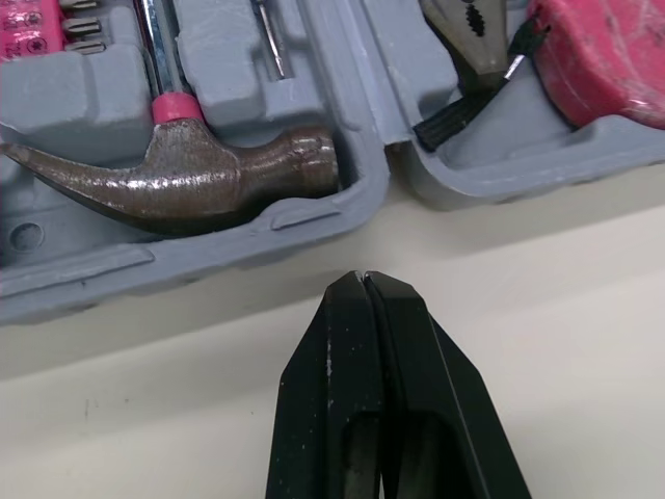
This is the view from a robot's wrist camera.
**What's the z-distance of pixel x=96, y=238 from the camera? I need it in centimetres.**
10.2 centimetres

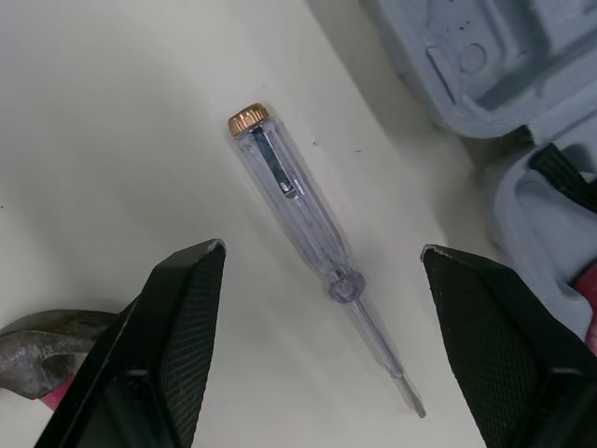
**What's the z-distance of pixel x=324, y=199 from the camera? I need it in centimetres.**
11.5 centimetres

